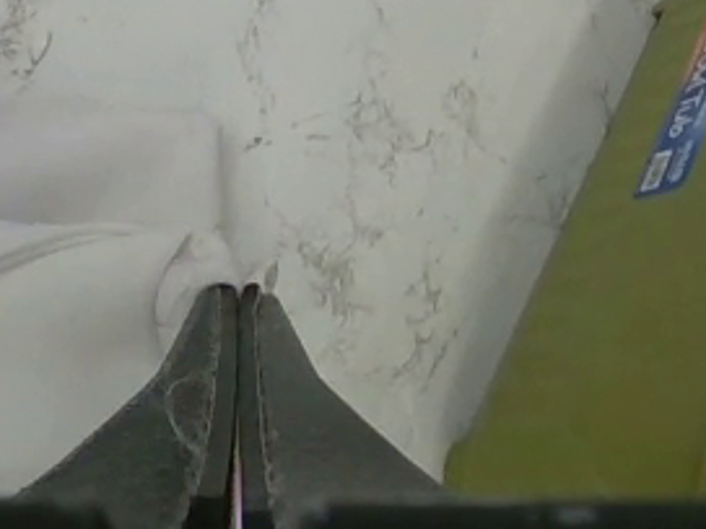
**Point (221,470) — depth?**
87 mm

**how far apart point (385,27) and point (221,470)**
378 mm

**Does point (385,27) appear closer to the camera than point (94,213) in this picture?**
no

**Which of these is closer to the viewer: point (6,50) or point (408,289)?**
point (6,50)

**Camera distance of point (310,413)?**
99 mm

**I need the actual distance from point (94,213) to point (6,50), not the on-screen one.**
73 mm

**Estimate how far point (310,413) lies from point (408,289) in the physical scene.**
334 mm

